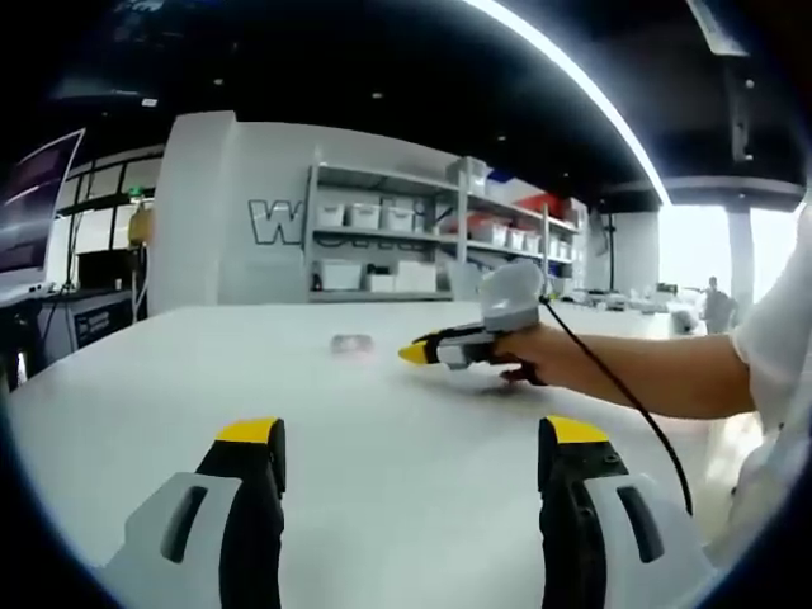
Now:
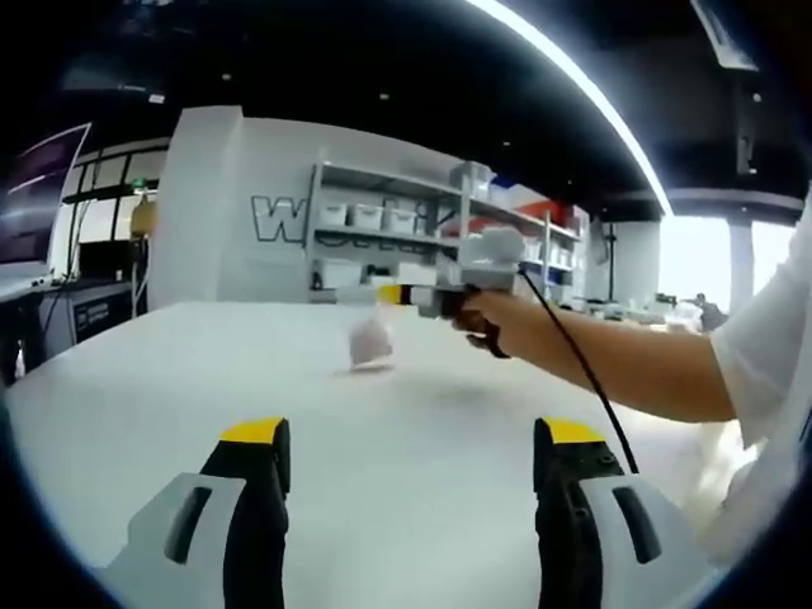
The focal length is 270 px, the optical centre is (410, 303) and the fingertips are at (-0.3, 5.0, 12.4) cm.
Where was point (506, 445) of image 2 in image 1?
[511, 444]
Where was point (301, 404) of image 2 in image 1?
[300, 405]
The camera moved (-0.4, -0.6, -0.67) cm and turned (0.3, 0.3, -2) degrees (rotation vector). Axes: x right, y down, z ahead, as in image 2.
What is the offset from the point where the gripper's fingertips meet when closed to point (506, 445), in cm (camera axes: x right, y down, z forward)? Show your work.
Same point in image 1: (511, 444)
Lens distortion: too large to triangulate
Estimated depth ≈ 21.1 cm
Right of the camera ≈ 8.8 cm
Down from the camera ≈ 13.0 cm
Offset = (right, down, depth) - fingertips = (8.8, 13.0, 21.1) - (-0.3, 5.0, 12.4) = (9.1, 8.0, 8.7) cm
Between the fingers? no
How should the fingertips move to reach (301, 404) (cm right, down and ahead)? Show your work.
Same point in image 1: (300, 405)
Lens distortion: too large to triangulate
Estimated depth ≈ 26.3 cm
Right of the camera ≈ -11.9 cm
Down from the camera ≈ 10.9 cm
Offset = (right, down, depth) - fingertips = (-11.9, 10.9, 26.3) - (-0.3, 5.0, 12.4) = (-11.6, 5.9, 13.9) cm
Between the fingers? no
